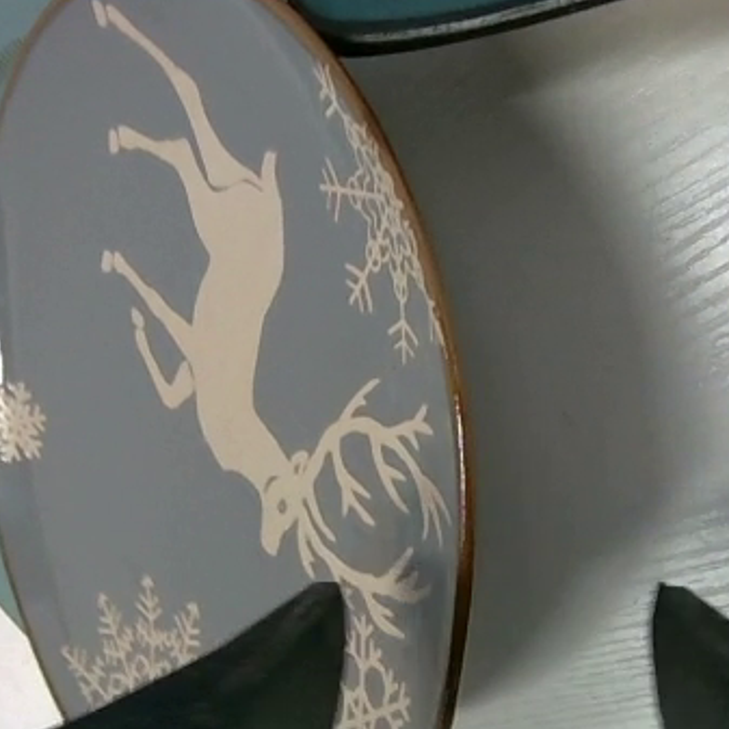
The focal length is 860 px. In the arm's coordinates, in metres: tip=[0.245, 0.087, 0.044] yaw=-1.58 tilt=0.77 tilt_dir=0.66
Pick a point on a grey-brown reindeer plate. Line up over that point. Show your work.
Grey-brown reindeer plate: at (221, 388)
Where the gripper would land: (599, 532)
Error right in the image ≈ -0.080 m
Error up in the image ≈ 0.029 m
Image right, in the arm's axes = (cos(yaw), sin(yaw)) = (cos(-1.58), sin(-1.58)) = (-0.009, -1.000)
Image up, in the arm's axes = (-sin(yaw), cos(yaw)) = (1.000, -0.009)
Move = error right × image right + error up × image up = -0.080 × (-0.009, -1.000) + 0.029 × (1.000, -0.009) = (0.030, 0.080) m
Goal = tip + move = (0.245, 0.087) + (0.030, 0.080) = (0.275, 0.167) m
Length of the move = √(0.030² + 0.080²) = 0.085 m
Lined up already (within 0.02 m)? 0.085 ≥ 0.02, so no
